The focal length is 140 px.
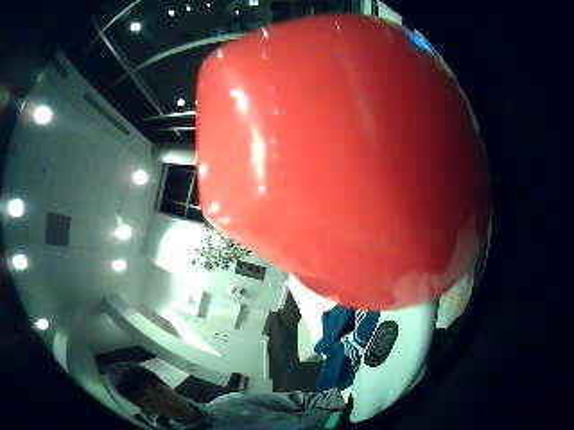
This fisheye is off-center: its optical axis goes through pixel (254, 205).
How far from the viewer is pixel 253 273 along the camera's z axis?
2.881m

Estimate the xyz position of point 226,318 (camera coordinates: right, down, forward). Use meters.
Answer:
(-0.668, 2.735, 2.725)

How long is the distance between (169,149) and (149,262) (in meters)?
2.981

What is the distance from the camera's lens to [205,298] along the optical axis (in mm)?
2849

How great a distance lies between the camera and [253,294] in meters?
2.795

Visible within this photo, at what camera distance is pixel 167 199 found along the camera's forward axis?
11.549 feet

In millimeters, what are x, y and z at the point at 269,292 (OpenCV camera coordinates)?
(346, 1971, 2781)

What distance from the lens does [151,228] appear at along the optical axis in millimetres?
3212

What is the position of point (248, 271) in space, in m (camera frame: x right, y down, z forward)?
(-0.135, 1.468, 2.896)

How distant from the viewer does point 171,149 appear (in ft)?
8.442

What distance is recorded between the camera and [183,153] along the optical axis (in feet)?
8.360

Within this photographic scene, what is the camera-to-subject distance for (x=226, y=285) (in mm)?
2876

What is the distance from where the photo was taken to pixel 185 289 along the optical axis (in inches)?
113.62
